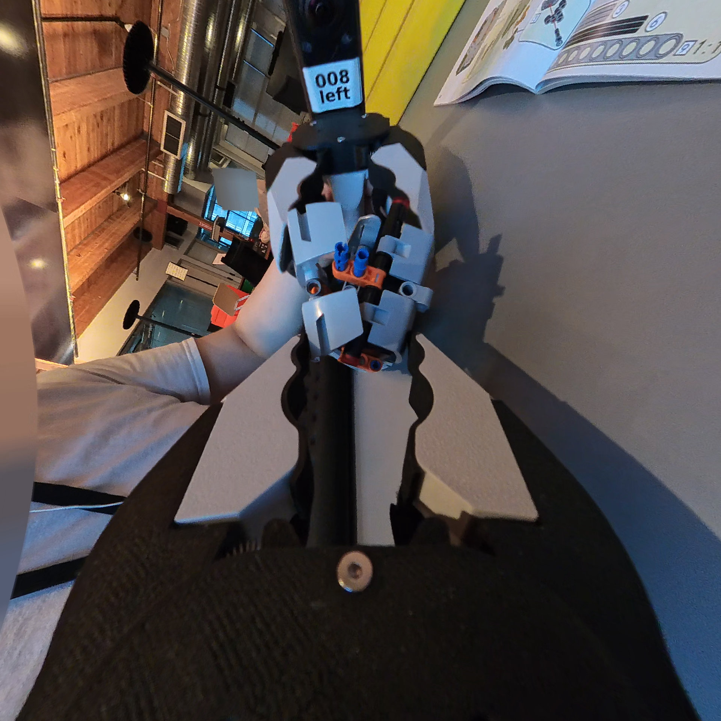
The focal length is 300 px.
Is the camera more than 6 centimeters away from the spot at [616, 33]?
Yep.
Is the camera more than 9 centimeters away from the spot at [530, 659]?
Nope.
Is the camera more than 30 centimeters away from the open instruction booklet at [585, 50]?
Nope.
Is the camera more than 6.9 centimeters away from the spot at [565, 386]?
Yep.
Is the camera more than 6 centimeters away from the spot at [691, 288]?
Yep.
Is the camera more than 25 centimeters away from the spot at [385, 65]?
Yep.
